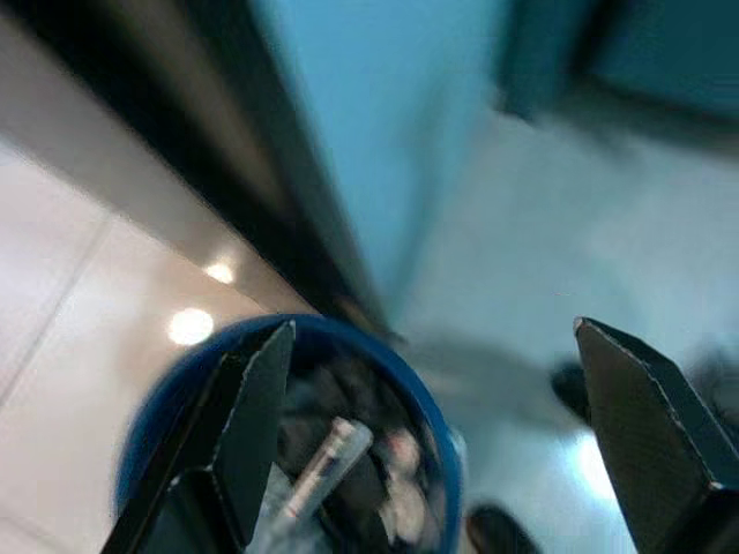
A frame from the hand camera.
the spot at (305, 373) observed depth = 48 centimeters.
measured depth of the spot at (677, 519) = 7 centimeters.
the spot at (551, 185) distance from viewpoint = 80 centimeters.
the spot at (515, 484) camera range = 61 centimeters.
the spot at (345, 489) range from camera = 47 centimeters.
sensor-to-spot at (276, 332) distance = 10 centimeters.
